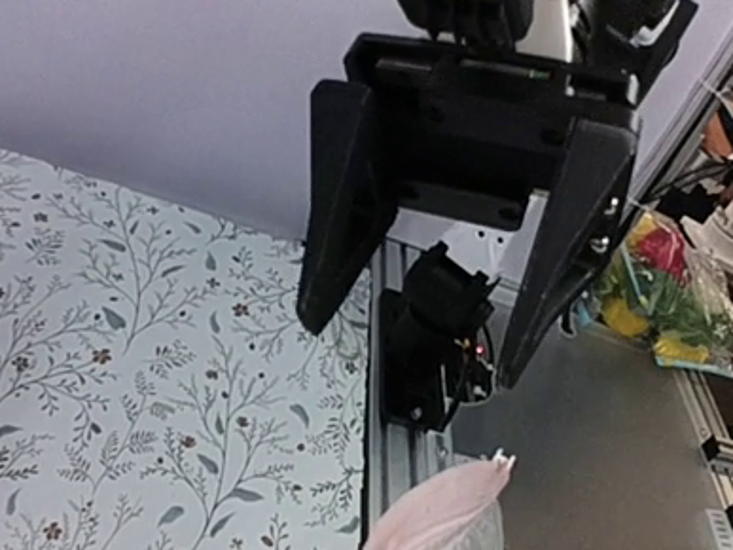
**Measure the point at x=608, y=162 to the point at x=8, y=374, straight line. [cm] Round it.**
It's about 51 centimeters.

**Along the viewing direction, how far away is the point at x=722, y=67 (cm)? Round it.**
About 68 centimeters from the camera.

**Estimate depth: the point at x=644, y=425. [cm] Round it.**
78 centimeters, roughly.

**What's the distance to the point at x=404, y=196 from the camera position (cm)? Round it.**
25 centimeters.

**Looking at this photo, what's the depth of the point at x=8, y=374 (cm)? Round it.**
About 49 centimeters.

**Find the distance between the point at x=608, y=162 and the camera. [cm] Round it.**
About 18 centimeters from the camera.

